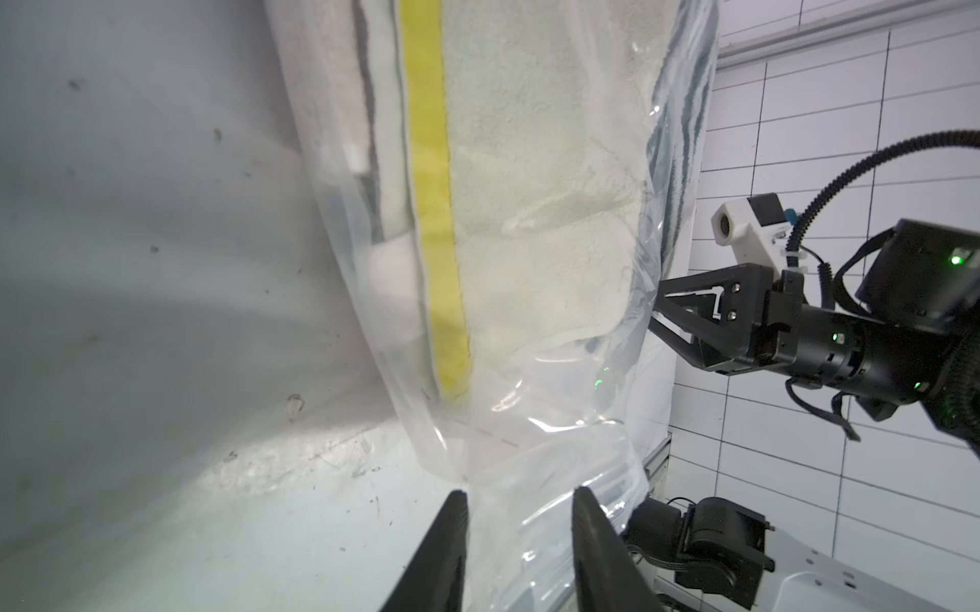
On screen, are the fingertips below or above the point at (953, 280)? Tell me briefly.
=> In the picture, the fingertips are below the point at (953, 280).
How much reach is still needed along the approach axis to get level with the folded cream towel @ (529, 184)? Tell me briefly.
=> About 3.3 in, forward only.
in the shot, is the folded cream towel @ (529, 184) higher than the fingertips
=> Yes.
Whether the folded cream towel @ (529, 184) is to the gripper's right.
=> yes
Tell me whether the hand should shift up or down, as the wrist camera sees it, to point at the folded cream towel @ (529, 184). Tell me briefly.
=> Up from the camera's view.
